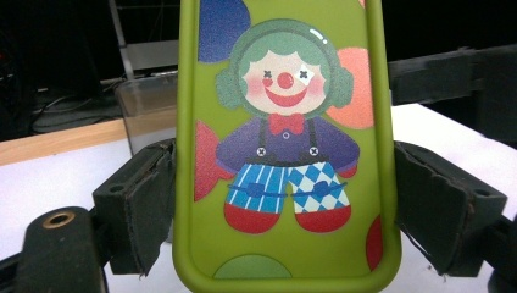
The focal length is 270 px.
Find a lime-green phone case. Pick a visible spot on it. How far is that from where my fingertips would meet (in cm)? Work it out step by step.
Where the fingertips would meet: pixel (281, 164), depth ≈ 11.4 cm
Lime-green phone case: pixel (285, 228), depth ≈ 8.4 cm
Ahead = object depth - fingertip depth = 8.4 - 11.4 = -3.0 cm
Right of the fingertips ≈ -0.1 cm
Down from the fingertips ≈ 1.8 cm
Total distance = √(ahead² + right² + down²) = √((-3.0)² + (-0.1)² + 1.8²) = 3.5 cm
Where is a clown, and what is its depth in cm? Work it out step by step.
Pixel: (284, 79)
Opposite edges: (287, 20), (287, 197)
Size in pixels = 197 - 20 = 177 px
Actual size ≈ 6.2 cm
Depth = focal length · actual size / size in pixels = 270 · 6.2 / 177 = 9.5 cm
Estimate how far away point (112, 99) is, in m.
1.688
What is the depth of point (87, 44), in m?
1.318
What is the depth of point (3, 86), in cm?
127.6
